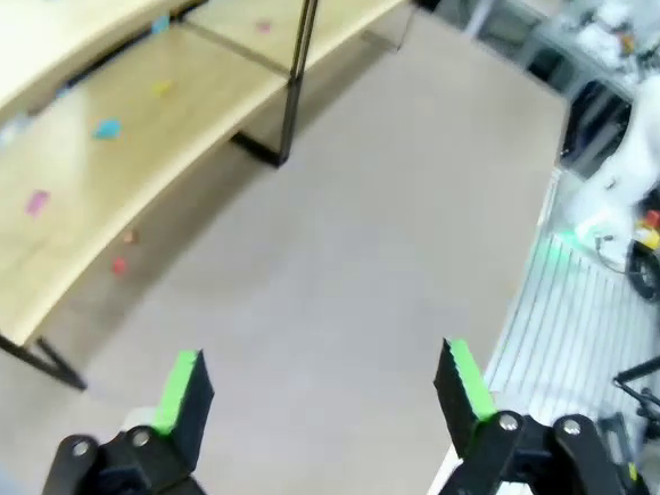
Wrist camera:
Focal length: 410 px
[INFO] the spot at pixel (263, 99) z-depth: 42.4 centimeters.
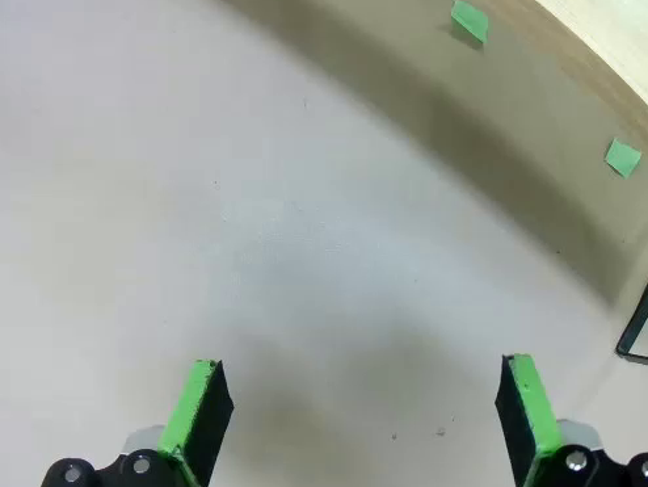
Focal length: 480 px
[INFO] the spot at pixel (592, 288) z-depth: 25.1 centimeters.
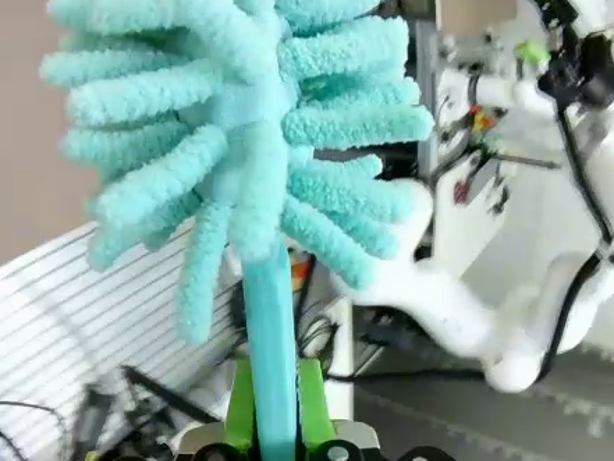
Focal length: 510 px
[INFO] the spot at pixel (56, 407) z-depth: 77.2 centimeters.
